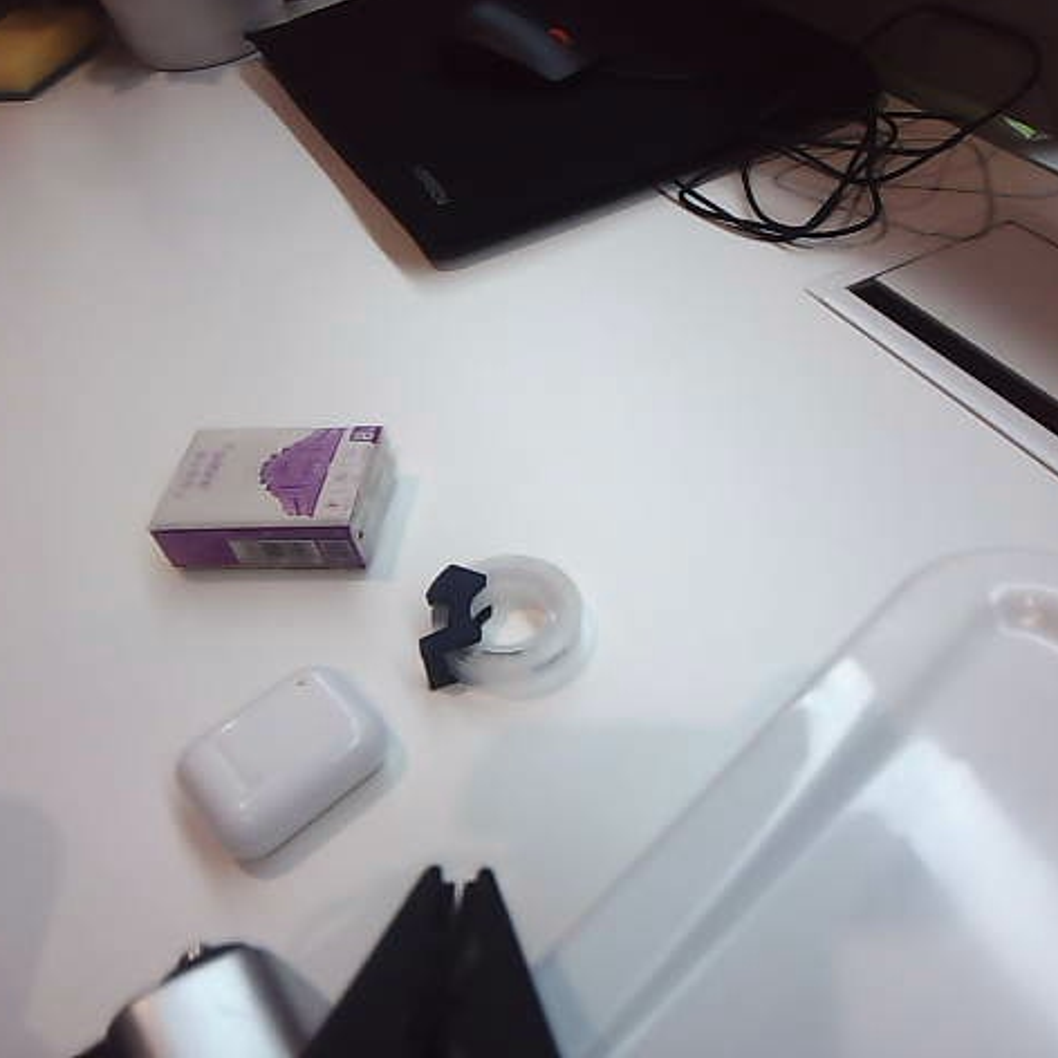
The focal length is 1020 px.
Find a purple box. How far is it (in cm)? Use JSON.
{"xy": [270, 498], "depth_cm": 36.1}
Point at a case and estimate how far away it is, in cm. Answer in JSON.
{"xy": [281, 758], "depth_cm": 29.3}
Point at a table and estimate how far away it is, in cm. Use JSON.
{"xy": [54, 431], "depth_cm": 45.6}
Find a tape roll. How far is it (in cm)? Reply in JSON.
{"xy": [512, 624], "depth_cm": 33.4}
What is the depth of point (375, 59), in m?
0.653
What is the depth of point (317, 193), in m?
0.588
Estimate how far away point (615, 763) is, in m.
0.302
